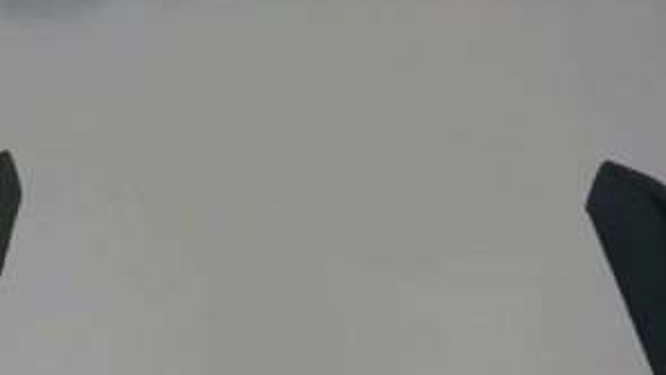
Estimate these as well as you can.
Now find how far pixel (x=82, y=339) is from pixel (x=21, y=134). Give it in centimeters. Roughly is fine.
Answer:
About 14 centimeters, straight-line.
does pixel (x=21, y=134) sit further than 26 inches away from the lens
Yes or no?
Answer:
no
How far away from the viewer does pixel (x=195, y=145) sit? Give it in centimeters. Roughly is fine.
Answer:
It's 35 centimeters away.
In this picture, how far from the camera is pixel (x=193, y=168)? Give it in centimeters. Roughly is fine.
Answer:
34 centimeters, roughly.
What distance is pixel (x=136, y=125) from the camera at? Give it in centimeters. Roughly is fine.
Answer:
It's 36 centimeters away.
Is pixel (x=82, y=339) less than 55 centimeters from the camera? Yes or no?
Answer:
yes
